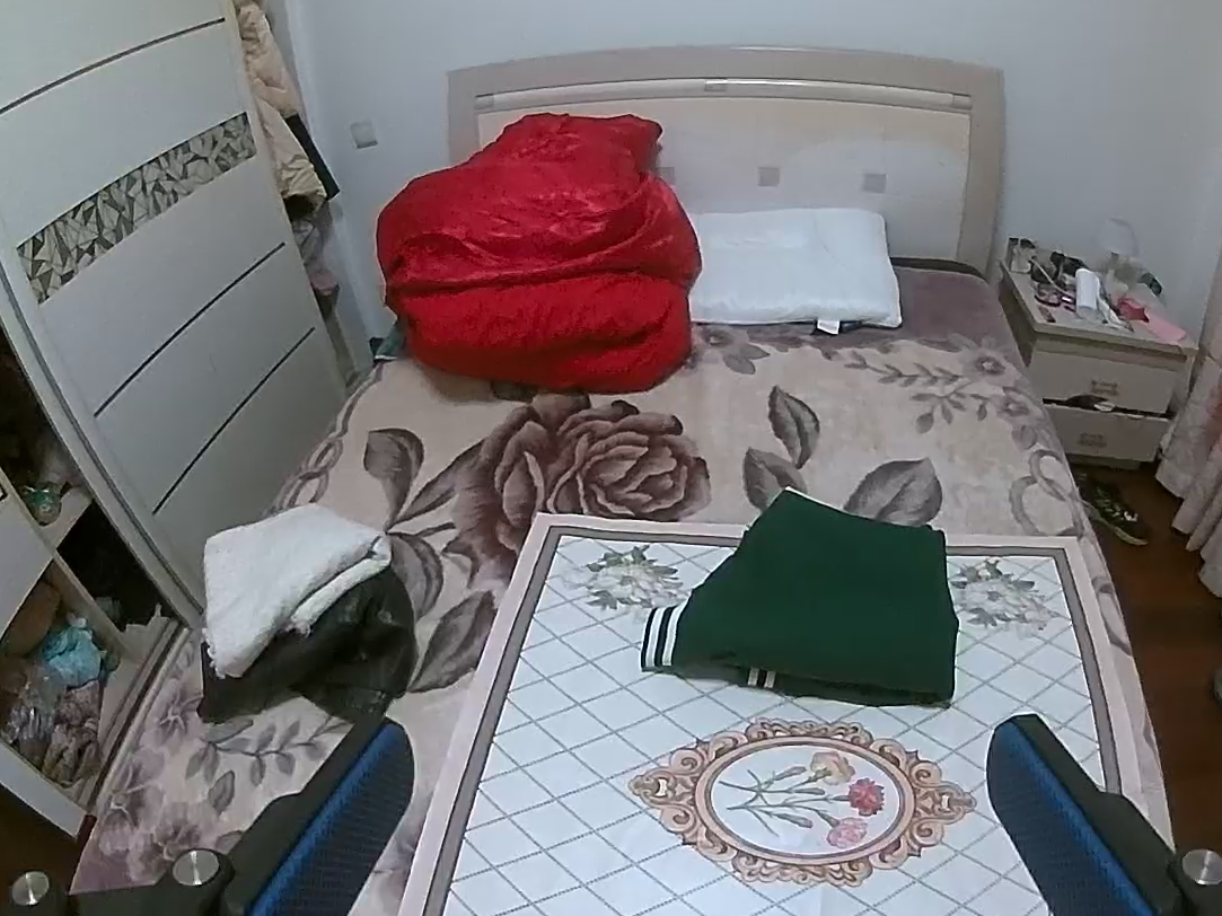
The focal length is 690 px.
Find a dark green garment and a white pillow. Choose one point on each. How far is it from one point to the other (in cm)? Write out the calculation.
Dark green garment: at (825, 604), depth ≈ 79.6 cm
White pillow: at (797, 271), depth ≈ 138.8 cm
Gap across the image ≈ 61.8 cm
Depth gap = 138.8 - 79.6 = 59.2 cm
Total distance = √(gap across the image² + depth gap²) = √(61.8² + 59.2²) = 85.6 cm
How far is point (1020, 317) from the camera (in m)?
1.44
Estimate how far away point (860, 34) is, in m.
1.25
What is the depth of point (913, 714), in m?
0.71
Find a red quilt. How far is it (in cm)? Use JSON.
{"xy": [537, 260], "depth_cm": 111.9}
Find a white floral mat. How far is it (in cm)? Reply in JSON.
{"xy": [695, 880], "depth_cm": 59.8}
